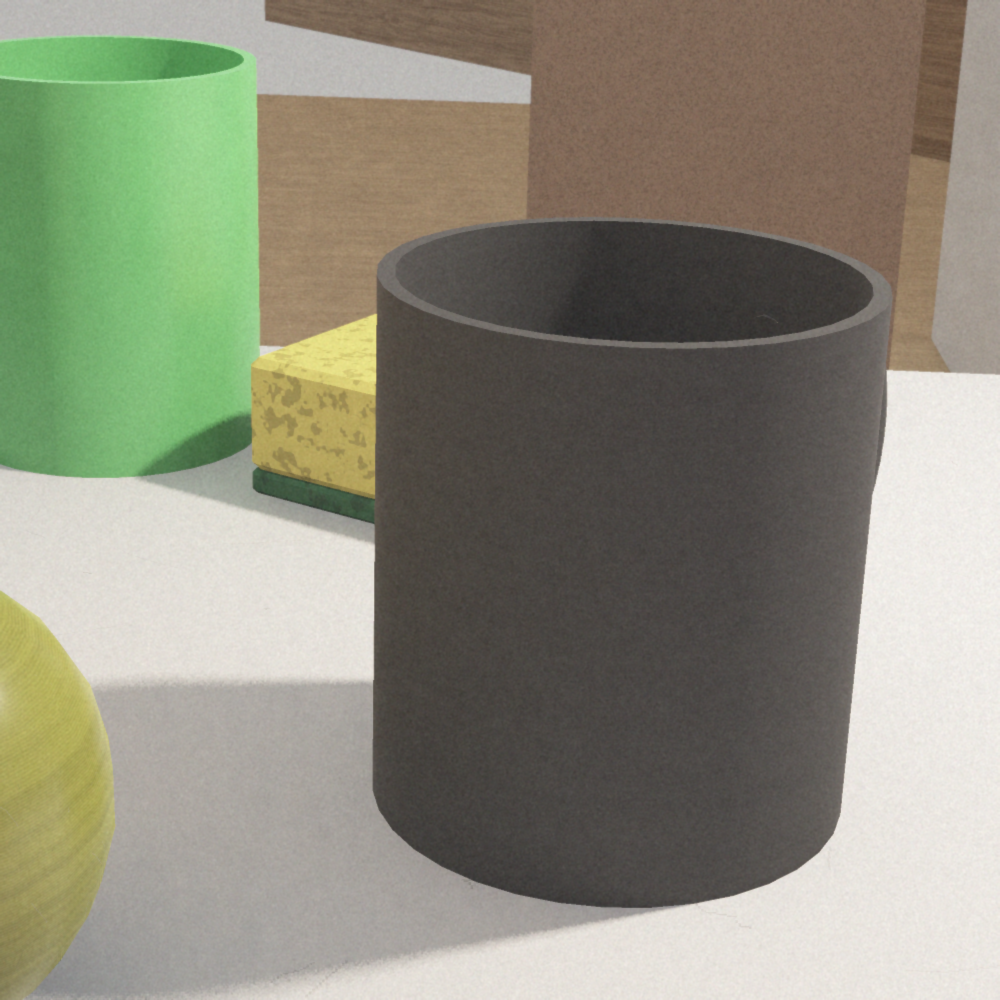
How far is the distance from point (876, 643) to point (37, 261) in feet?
0.719

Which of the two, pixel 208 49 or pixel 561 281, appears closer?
pixel 561 281

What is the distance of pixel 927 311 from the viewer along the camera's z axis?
3.113m

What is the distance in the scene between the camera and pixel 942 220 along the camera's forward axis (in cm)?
370.3

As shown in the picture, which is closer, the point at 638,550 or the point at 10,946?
the point at 10,946

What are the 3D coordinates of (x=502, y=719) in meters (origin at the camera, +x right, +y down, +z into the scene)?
(0.000, 0.035, 0.327)

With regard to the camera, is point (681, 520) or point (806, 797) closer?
point (681, 520)

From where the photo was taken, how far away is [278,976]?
0.312m

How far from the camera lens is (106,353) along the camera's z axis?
50.2 cm

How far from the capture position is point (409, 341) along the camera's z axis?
320 millimetres

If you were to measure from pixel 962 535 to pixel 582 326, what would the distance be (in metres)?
0.152

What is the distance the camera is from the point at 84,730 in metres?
0.282

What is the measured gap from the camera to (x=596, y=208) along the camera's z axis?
158.7 cm

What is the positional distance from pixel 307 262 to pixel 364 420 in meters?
2.838

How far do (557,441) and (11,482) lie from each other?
9.43 inches

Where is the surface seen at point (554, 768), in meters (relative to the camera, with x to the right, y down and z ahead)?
(0.009, 0.043, 0.326)

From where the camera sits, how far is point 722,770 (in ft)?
1.075
